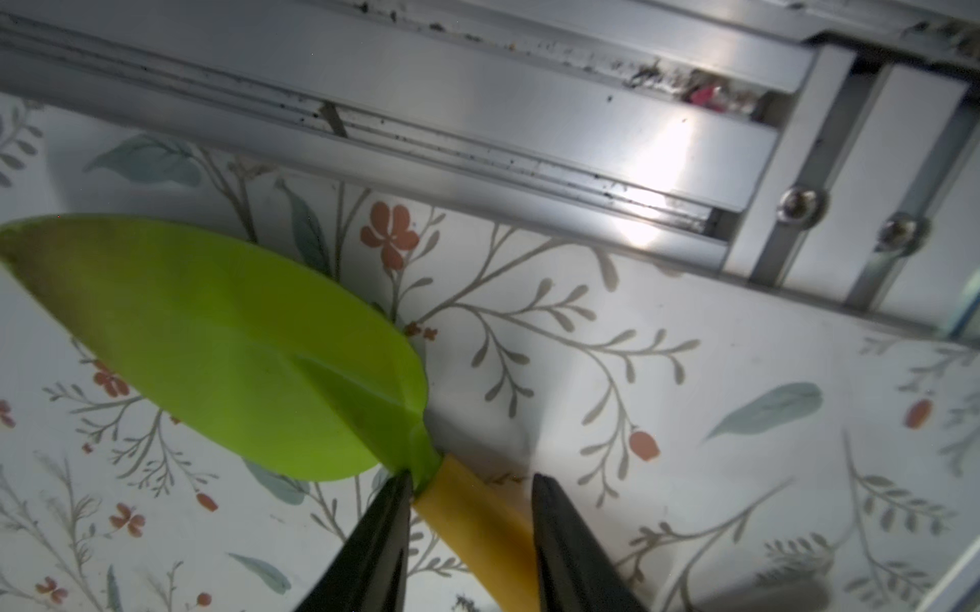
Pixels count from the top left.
**Question:** Tell me the along-axis distance from the gripper's tips to the aluminium frame rail at [477, 122]. Tell me briefly.
**Answer:** It's 3.8 cm.

